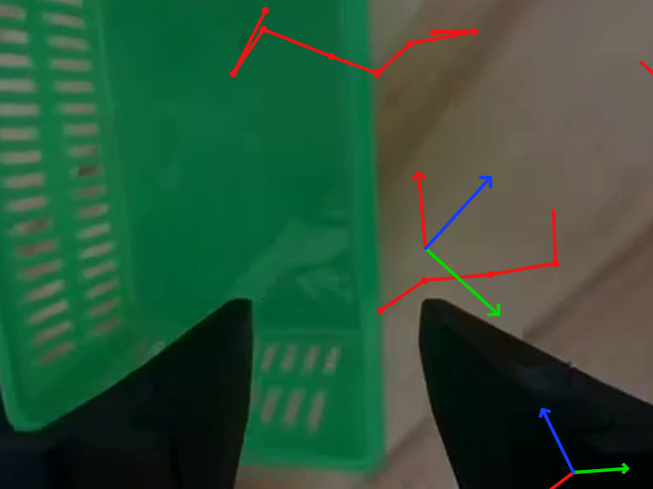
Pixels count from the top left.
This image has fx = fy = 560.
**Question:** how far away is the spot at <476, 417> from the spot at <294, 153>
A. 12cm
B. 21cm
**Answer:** A. 12cm

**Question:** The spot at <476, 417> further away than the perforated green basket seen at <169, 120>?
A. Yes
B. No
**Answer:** B. No

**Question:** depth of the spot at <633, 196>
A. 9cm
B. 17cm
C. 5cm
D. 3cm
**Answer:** B. 17cm

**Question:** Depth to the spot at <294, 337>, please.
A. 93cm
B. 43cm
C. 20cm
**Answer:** C. 20cm

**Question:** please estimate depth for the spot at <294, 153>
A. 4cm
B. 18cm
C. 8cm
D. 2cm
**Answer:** B. 18cm

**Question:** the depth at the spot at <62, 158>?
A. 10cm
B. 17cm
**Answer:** B. 17cm

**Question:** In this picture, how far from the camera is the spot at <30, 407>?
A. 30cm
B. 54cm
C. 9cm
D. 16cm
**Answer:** D. 16cm

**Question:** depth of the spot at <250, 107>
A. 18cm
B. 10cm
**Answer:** A. 18cm

